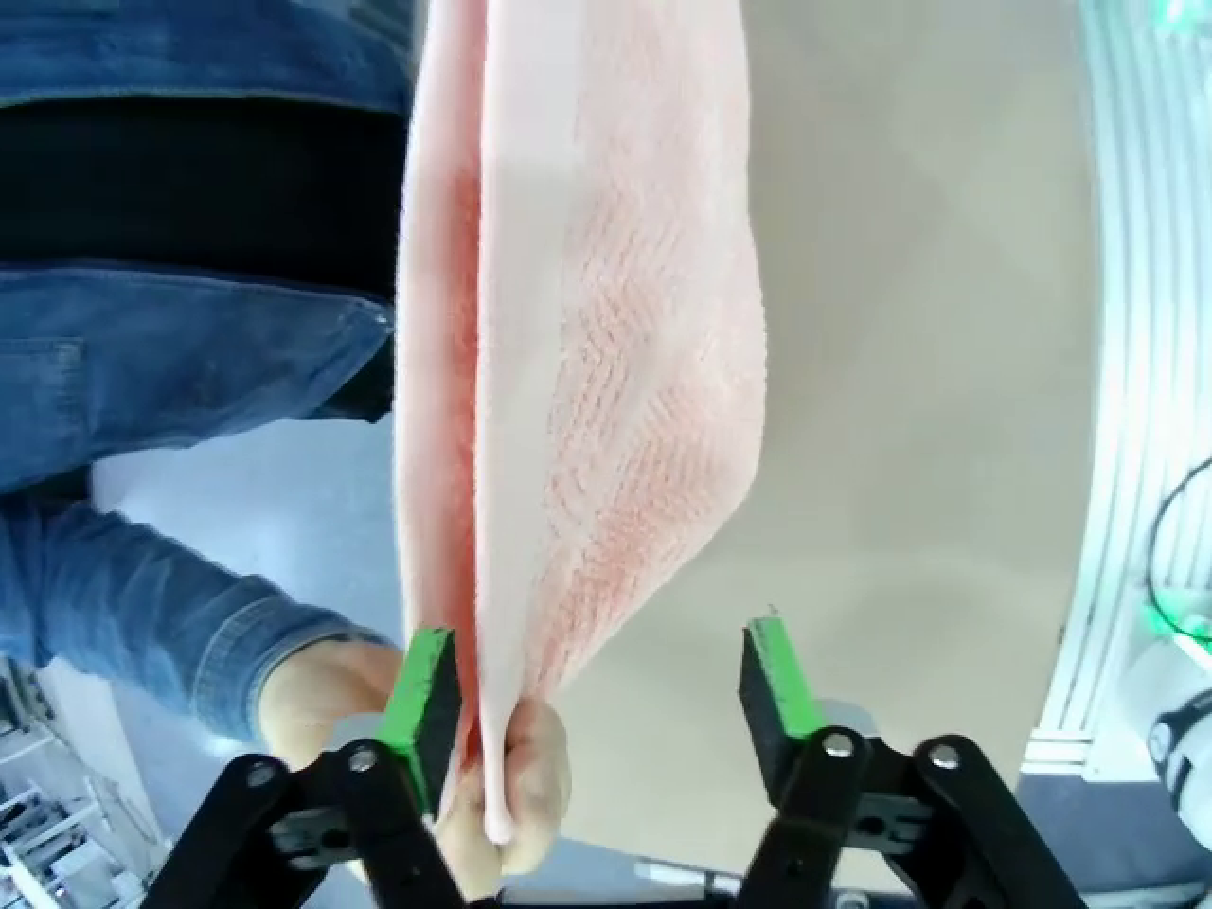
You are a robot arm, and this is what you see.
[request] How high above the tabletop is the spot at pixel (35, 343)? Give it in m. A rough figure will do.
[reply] approximately 0.37 m
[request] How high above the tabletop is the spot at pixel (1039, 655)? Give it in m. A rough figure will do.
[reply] approximately 0.00 m
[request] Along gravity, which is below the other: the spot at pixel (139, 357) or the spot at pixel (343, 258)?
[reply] the spot at pixel (343, 258)
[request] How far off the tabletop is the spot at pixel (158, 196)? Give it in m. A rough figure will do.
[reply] approximately 0.29 m
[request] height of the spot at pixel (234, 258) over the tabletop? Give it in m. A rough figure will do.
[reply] approximately 0.22 m
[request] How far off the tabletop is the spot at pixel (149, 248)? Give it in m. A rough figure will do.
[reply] approximately 0.29 m
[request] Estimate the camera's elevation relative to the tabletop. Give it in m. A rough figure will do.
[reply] approximately 0.54 m
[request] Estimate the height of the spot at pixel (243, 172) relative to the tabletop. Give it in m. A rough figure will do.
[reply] approximately 0.22 m
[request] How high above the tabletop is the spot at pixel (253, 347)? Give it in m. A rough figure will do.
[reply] approximately 0.20 m
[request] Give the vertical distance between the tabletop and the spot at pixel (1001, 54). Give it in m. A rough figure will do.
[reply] approximately 0.00 m
